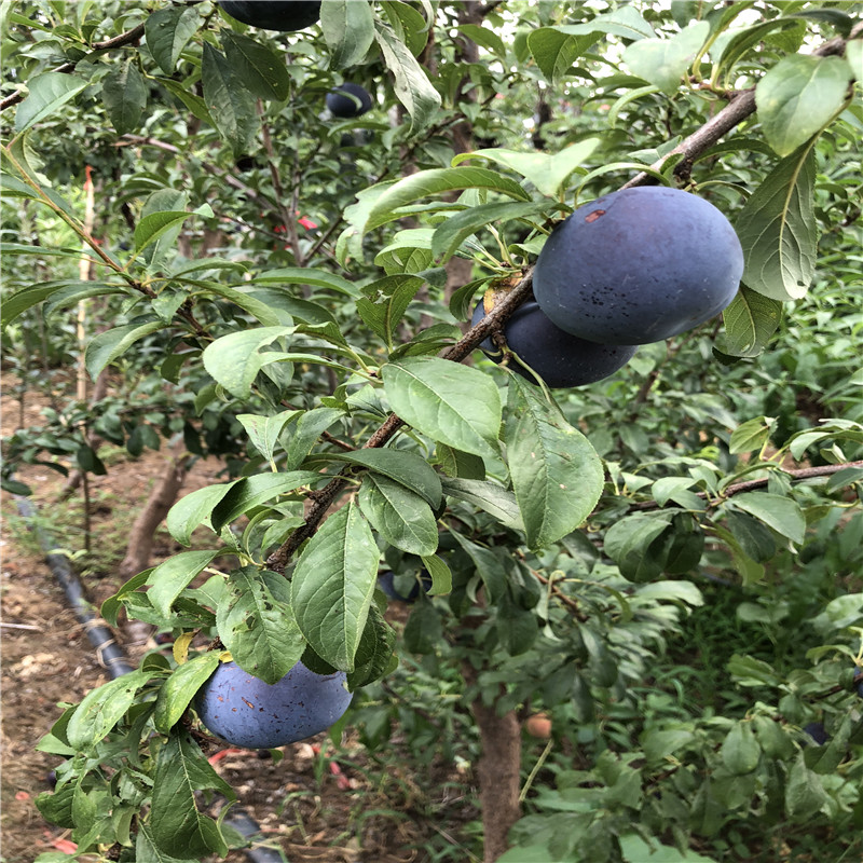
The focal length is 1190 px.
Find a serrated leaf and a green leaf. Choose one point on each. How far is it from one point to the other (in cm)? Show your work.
Serrated leaf: pixel (548, 467), depth ~ 39.8 cm
Green leaf: pixel (337, 587), depth ~ 40.4 cm
Difference in the image plane ~ 8.2 cm
Depth difference = 40.4 - 39.8 = 0.6 cm
Straight-line distance = sqrt(difference in the image plane**2 + depth difference**2) = sqrt(8.2**2 + 0.6**2) = 8.2 cm
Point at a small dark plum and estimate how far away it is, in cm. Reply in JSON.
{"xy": [639, 268], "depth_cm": 37.4}
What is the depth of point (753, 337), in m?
0.450
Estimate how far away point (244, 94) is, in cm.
57.0
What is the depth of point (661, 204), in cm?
37.7
